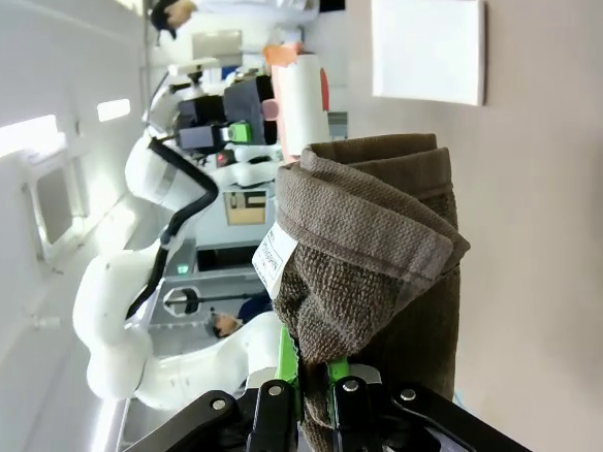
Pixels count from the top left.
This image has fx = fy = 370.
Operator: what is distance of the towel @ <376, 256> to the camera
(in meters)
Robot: about 0.107 meters
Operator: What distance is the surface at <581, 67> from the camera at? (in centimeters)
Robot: about 19.7 centimeters
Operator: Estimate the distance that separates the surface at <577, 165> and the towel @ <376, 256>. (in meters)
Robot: about 0.218 meters
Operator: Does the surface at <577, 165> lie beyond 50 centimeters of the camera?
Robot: no
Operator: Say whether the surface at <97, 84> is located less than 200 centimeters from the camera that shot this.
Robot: no
